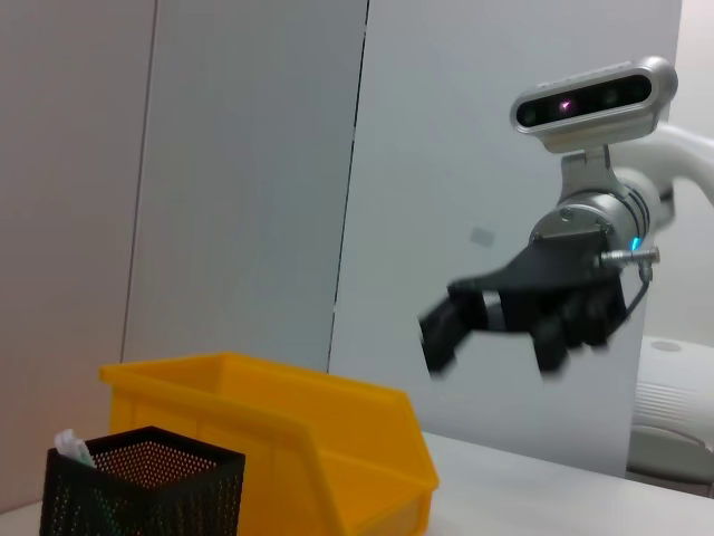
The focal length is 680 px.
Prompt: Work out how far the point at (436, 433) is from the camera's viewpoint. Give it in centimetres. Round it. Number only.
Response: 92

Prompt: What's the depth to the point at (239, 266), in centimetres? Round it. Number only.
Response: 75

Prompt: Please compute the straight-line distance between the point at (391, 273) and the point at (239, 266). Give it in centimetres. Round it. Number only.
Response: 26

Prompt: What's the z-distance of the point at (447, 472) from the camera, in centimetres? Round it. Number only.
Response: 73

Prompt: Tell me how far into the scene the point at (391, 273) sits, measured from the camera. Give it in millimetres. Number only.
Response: 944

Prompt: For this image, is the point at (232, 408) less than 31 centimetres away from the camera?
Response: No

